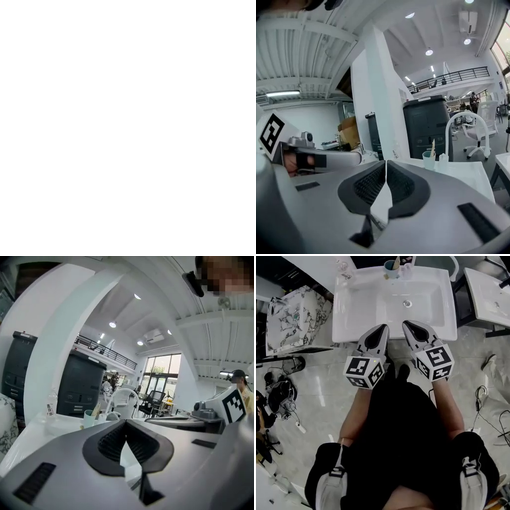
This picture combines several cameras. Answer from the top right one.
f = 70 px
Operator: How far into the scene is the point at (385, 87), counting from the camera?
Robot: ~62.2 centimetres.
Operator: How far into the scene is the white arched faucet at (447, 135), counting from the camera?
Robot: ~30.2 centimetres.
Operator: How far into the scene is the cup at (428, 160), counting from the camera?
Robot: ~38.6 centimetres.
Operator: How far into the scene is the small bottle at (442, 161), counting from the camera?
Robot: ~33.8 centimetres.
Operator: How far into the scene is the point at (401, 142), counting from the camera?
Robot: ~70.0 centimetres.
